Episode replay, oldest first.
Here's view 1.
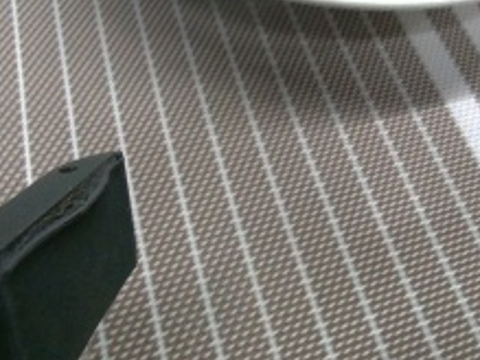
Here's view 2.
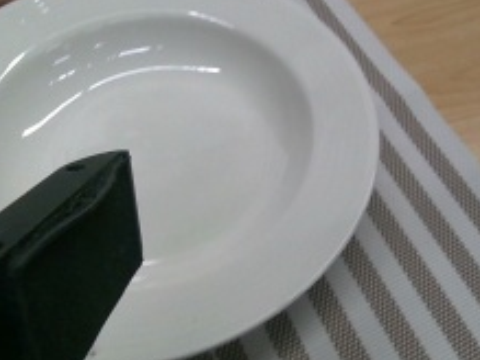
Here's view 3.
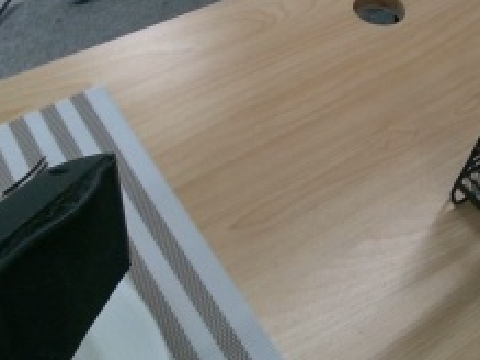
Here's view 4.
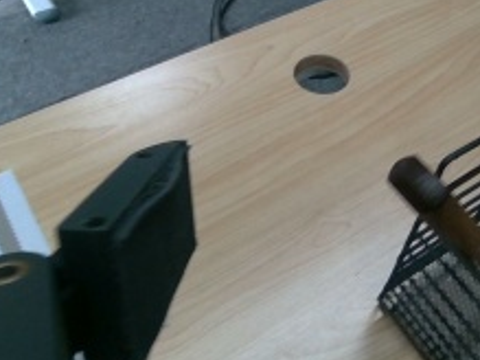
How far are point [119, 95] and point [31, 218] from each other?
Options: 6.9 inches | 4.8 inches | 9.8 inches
4.8 inches
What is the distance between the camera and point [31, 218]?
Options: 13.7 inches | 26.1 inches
13.7 inches
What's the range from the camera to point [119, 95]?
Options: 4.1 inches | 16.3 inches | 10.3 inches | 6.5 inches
16.3 inches
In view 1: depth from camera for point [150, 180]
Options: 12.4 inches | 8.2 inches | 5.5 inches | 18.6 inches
5.5 inches
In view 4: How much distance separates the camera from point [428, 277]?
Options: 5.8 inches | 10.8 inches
10.8 inches
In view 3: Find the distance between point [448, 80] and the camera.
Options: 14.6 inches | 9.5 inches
14.6 inches
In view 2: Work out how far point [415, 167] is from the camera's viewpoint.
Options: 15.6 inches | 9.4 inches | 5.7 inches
9.4 inches
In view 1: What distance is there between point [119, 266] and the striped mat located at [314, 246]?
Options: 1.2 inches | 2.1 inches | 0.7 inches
2.1 inches
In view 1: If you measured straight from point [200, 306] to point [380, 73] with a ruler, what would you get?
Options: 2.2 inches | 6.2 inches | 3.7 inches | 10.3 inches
3.7 inches
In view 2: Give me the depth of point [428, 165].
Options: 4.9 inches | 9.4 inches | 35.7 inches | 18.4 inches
9.4 inches
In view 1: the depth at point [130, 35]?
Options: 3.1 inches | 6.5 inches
6.5 inches
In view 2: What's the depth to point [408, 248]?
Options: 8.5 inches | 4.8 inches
8.5 inches
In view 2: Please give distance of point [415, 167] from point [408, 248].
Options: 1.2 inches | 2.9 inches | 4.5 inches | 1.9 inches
1.9 inches
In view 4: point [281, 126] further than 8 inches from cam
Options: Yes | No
Yes
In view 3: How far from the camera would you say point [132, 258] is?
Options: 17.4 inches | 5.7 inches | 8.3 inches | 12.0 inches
12.0 inches
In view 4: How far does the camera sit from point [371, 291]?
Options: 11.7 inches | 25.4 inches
11.7 inches
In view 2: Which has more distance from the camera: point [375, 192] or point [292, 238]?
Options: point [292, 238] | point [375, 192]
point [375, 192]
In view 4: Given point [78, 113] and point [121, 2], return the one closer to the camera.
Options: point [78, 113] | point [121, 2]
point [78, 113]
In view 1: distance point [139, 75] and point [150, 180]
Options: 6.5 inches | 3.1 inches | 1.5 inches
1.5 inches
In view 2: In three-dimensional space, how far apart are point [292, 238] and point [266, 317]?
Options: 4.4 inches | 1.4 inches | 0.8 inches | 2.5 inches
1.4 inches
